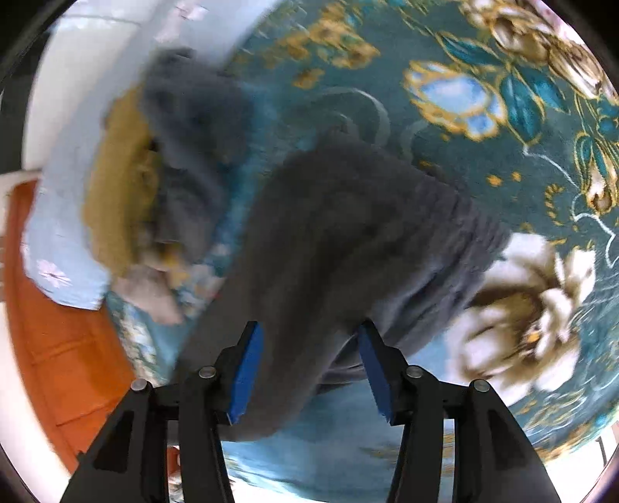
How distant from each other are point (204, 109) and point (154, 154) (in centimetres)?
10.2

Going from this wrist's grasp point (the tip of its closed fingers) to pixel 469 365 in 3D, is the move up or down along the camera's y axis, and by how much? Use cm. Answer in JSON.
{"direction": "down", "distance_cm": 4.8}

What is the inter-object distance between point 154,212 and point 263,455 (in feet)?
1.557

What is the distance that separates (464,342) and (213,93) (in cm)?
31.1

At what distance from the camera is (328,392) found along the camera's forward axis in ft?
0.792

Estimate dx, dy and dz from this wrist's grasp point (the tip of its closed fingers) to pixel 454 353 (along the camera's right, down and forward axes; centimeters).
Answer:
(12.0, 3.6, 3.2)

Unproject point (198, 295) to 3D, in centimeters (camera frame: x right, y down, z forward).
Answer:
(-17.2, 4.5, 34.2)

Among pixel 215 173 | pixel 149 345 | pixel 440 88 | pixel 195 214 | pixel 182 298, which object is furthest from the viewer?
pixel 149 345

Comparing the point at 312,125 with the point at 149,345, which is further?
the point at 149,345

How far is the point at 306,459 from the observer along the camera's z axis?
291 mm

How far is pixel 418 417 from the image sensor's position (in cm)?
5.4

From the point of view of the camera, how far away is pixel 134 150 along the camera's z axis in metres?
0.205

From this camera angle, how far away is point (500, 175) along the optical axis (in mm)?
121

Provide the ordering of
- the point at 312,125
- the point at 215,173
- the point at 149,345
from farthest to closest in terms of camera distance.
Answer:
the point at 149,345 → the point at 215,173 → the point at 312,125

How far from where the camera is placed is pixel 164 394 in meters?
0.066

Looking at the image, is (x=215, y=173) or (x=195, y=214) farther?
(x=195, y=214)

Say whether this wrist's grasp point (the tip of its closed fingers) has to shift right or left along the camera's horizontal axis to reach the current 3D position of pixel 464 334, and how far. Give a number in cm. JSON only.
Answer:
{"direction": "right", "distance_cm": 12.4}

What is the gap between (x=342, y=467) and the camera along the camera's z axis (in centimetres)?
25.6

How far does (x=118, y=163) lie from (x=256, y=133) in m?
0.182

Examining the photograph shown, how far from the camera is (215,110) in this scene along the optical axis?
180mm

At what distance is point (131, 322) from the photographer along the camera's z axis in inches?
23.33

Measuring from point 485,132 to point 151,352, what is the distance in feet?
2.640

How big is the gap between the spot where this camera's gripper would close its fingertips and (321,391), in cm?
15.7

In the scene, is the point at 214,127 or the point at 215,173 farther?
the point at 215,173

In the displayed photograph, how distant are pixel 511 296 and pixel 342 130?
0.635 feet

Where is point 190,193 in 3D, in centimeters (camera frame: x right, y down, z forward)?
(-13.5, -8.3, 24.0)

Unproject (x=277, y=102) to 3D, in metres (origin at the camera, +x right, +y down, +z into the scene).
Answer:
(-0.032, -0.170, 0.203)
